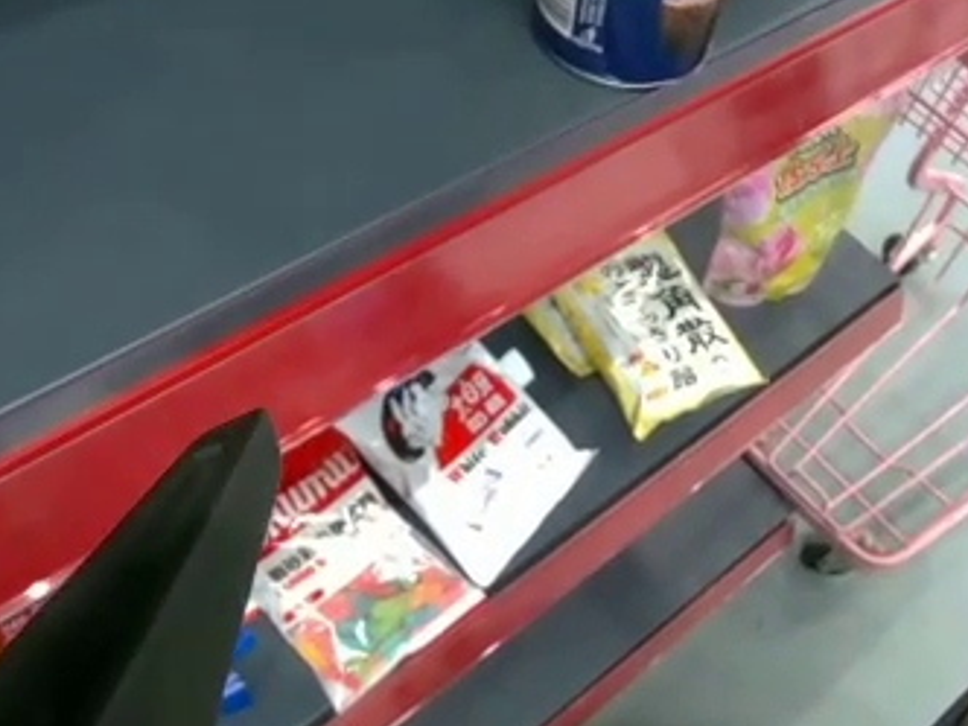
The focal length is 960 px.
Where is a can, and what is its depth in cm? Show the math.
Pixel: (625, 13)
Edge pixels: (535, 18), (715, 18)
Span in the image = 715 − 535 = 180 px
Real span ≈ 6.1 cm
Depth = focal length × real span ÷ span in the image = 960 × 6.1 ÷ 180 = 32.5 cm
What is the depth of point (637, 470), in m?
0.747
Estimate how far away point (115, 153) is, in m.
0.283
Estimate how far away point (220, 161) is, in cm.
28.6
